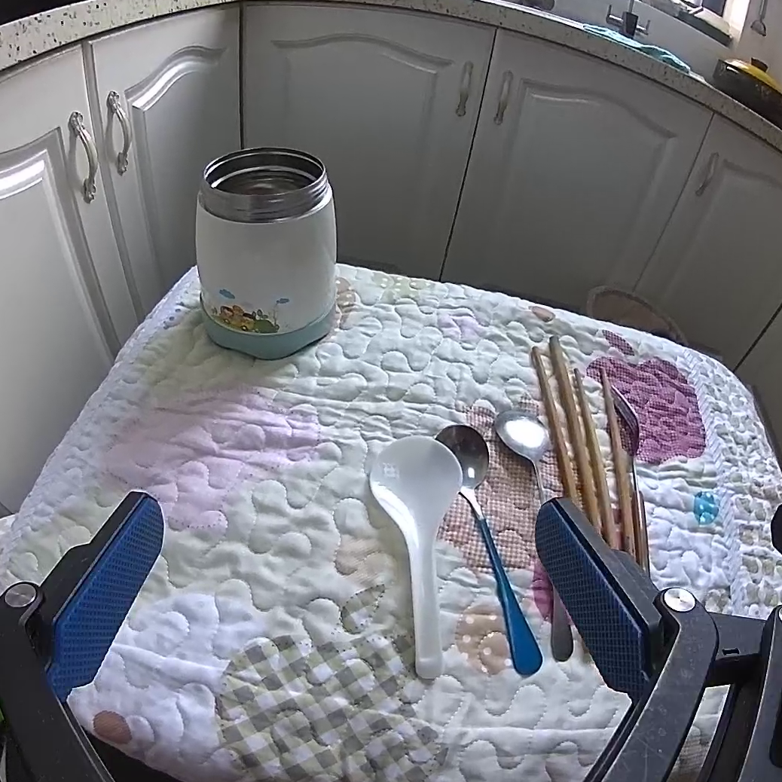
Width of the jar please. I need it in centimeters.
9.4 centimetres.
